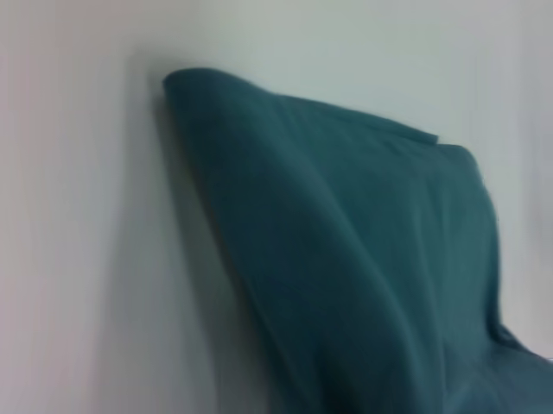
<question>The spot at pixel (343, 27): less than 39 centimetres from camera?</question>
<answer>yes</answer>
<question>Which is at a greater distance from the camera, the spot at pixel (456, 102) or the spot at pixel (288, 16)? Reply in plain English.</question>
<answer>The spot at pixel (456, 102) is farther.</answer>
<question>Need depth of the spot at pixel (110, 336) from the camera. Give it in centimetres. Reply in plain English.</question>
<answer>Roughly 16 centimetres from the viewpoint.</answer>
<question>distance from camera to the spot at pixel (111, 174)? Give it in centimetres. Reply in plain English.</question>
<answer>Roughly 17 centimetres from the viewpoint.</answer>
